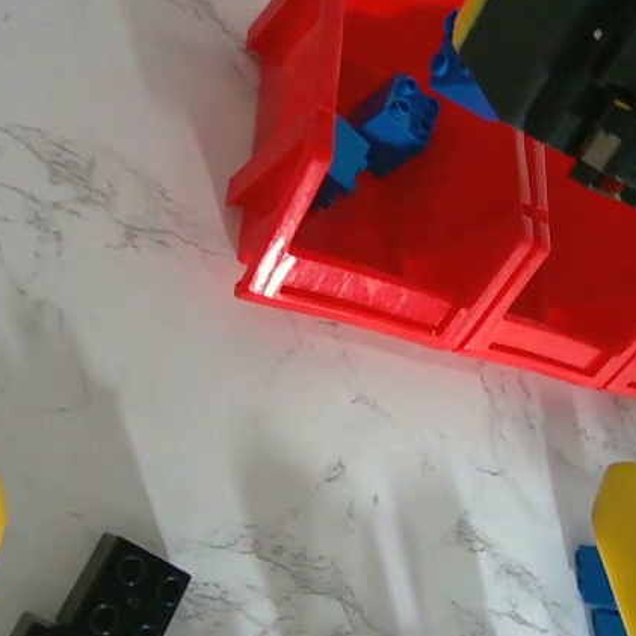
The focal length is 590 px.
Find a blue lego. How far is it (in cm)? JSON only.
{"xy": [396, 118], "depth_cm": 29.5}
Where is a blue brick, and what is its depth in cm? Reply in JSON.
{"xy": [591, 573], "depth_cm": 33.8}
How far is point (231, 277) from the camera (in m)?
0.27
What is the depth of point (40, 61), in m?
0.25
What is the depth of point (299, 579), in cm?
25.3
